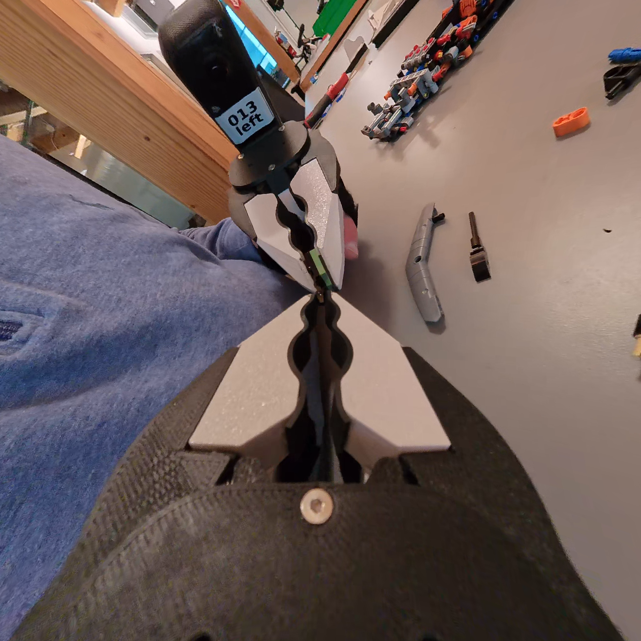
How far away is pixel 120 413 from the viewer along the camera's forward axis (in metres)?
0.141

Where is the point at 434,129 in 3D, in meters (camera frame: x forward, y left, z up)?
(0.280, -0.119, 0.200)

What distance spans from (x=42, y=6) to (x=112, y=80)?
0.122 meters

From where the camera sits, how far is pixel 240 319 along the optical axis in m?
0.209

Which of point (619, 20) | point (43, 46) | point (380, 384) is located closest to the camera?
point (380, 384)

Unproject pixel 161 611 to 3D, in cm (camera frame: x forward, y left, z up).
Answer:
(3.8, 2.3, -4.1)

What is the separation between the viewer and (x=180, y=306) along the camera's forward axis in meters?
0.194

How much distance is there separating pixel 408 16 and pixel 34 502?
0.918 meters

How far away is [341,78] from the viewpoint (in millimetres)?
739

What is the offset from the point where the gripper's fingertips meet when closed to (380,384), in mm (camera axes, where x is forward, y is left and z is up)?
(-72, -17, -34)

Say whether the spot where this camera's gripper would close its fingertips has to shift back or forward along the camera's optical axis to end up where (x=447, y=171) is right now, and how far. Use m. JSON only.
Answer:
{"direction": "forward", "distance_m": 0.080}

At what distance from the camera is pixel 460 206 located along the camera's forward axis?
201 mm

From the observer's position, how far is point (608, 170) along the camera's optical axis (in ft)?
0.447

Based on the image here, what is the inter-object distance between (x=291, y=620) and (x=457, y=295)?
16.8 cm

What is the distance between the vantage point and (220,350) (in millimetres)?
185

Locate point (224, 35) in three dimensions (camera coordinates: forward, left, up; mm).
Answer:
(157, 56, 166)

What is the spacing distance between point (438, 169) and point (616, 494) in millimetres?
248

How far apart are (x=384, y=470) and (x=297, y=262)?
130 millimetres

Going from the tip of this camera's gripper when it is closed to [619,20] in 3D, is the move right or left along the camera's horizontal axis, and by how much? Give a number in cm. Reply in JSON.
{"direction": "right", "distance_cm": 19.1}

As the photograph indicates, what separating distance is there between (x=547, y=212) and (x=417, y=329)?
0.095 meters

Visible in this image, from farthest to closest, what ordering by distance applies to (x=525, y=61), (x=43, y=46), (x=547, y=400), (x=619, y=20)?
(x=43, y=46)
(x=525, y=61)
(x=619, y=20)
(x=547, y=400)

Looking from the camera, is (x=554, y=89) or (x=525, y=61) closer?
(x=554, y=89)

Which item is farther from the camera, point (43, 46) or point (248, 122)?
point (43, 46)

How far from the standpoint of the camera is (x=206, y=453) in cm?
6.2

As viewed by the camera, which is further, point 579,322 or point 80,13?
point 80,13

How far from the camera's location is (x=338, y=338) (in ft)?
0.336

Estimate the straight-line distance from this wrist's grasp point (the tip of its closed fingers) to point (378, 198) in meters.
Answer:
0.203
